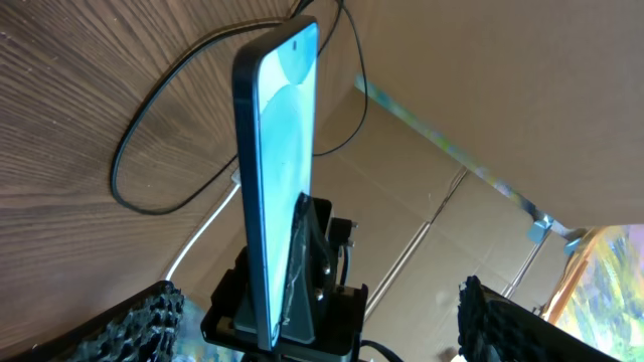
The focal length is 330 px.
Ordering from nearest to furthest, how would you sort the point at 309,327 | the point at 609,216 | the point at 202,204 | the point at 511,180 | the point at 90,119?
the point at 309,327, the point at 90,119, the point at 202,204, the point at 609,216, the point at 511,180

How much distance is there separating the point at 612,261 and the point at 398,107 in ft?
2.71

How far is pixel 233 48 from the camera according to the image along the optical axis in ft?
1.08

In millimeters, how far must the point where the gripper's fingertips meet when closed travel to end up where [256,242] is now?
37

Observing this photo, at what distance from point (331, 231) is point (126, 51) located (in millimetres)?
196

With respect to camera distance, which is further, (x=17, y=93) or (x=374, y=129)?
(x=374, y=129)

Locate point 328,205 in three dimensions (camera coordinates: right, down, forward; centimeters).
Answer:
(0.5, 2.0, 27.1)

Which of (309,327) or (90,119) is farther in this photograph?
(90,119)

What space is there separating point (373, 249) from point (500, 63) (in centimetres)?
58.4

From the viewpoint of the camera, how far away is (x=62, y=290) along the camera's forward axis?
1.123ft

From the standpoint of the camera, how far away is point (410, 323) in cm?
94.3

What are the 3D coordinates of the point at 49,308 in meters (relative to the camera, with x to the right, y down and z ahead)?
(-0.289, 0.134, 0.343)

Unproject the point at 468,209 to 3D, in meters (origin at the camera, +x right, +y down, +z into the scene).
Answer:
(0.448, 0.086, 1.003)

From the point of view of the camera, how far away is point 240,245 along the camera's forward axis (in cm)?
94.6

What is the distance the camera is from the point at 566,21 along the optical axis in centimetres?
46.9

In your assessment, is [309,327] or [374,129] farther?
[374,129]

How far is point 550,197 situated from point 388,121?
0.49m

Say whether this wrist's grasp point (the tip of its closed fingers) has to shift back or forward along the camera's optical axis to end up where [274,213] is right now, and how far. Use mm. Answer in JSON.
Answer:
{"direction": "forward", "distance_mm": 32}

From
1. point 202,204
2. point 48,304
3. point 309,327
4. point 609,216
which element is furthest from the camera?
point 609,216

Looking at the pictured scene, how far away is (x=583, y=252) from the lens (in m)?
1.01

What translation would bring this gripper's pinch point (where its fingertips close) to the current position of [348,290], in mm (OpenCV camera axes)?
(19, 44, 137)

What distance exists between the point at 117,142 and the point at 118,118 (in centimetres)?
2.6

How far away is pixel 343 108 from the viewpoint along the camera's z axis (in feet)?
3.38

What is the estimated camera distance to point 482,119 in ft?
2.57

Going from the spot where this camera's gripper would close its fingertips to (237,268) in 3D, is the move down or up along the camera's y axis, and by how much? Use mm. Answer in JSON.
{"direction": "down", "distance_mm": 26}

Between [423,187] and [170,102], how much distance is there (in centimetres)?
84.3

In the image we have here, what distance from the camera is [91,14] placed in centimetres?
18.4
